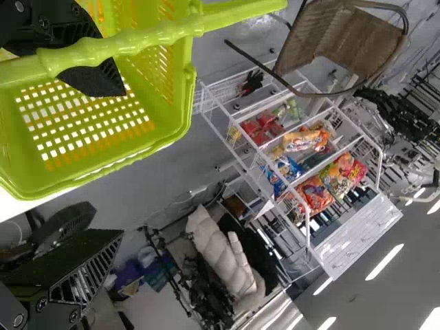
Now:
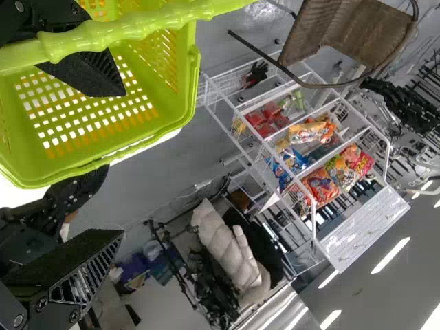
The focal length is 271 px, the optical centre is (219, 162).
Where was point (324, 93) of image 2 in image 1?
[318, 102]
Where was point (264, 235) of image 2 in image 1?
[259, 241]
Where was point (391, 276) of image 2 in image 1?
[385, 283]
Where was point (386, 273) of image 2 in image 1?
[380, 281]
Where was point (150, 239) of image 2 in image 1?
[145, 245]
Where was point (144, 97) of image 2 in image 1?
[141, 111]
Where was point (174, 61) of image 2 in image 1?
[170, 77]
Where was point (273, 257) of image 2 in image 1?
[268, 263]
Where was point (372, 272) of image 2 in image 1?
[366, 279]
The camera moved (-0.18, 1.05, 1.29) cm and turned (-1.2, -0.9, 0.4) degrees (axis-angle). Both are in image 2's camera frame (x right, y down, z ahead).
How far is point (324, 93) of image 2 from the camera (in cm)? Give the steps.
In image 1: (318, 102)
Lens distortion: small
Without the rotation = (318, 102) rotated by (1.2, 0.9, -0.4) degrees = (323, 95)
Disparity in y = 95 - 93 = 2 px, too small to triangulate
Estimated depth ≈ 317.2 cm
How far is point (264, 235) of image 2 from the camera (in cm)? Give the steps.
In image 1: (259, 241)
Lens distortion: small
Without the rotation = (259, 241) rotated by (1.2, 0.9, -0.4) degrees = (264, 235)
Disparity in x = 264 - 264 = 0 px, too small to triangulate
Estimated depth ≈ 325.5 cm
